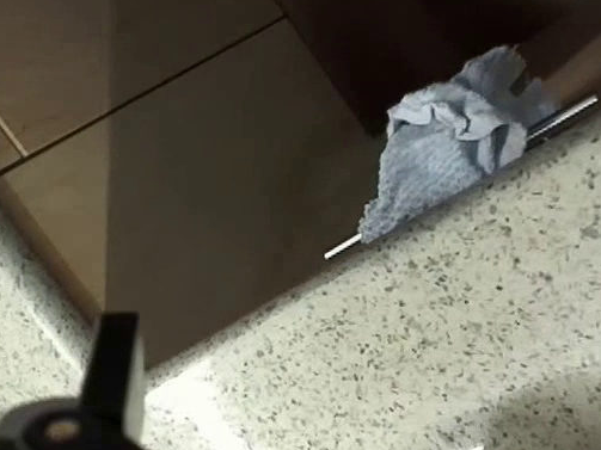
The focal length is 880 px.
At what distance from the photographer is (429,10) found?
1299 millimetres

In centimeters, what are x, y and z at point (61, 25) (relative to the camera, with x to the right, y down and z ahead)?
(-23.1, -19.3, 83.8)

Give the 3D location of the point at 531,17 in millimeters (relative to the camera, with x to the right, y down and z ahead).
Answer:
(315, -286, 1261)

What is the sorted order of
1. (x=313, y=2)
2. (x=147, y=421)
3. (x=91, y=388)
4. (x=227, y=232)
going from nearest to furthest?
1. (x=91, y=388)
2. (x=147, y=421)
3. (x=227, y=232)
4. (x=313, y=2)

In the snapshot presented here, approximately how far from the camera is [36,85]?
760 millimetres

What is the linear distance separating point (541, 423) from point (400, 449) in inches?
3.52

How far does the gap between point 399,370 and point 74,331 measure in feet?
0.800

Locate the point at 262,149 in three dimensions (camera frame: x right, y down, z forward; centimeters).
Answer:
(-4.6, -8.8, 103.2)

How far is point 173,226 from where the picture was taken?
0.816 metres

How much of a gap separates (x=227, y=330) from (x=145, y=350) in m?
0.140

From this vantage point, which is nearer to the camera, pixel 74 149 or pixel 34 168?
pixel 34 168

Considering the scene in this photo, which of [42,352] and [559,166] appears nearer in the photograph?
[559,166]

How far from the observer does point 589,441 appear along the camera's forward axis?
1.673 ft

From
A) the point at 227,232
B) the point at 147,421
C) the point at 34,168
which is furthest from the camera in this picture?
the point at 227,232

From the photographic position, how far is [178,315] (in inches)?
29.60

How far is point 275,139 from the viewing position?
1.073 meters

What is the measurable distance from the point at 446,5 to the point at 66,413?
1.246 metres

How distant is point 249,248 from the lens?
89.6 cm

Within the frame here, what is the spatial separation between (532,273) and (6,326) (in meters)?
0.374

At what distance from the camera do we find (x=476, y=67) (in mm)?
624

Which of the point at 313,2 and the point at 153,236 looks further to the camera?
the point at 313,2

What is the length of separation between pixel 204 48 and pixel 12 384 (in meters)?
0.528

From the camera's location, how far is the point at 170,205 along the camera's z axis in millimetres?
829
